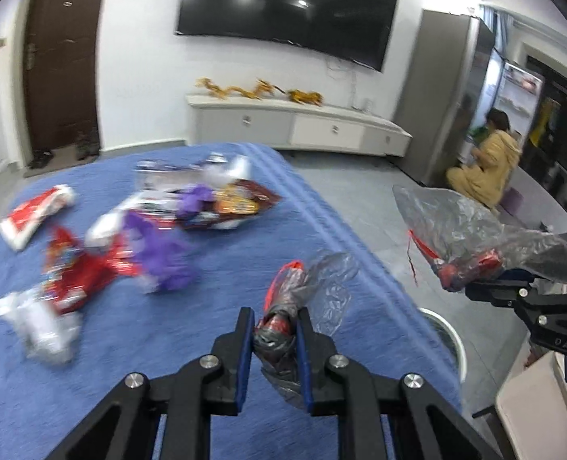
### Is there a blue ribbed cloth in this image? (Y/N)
Y

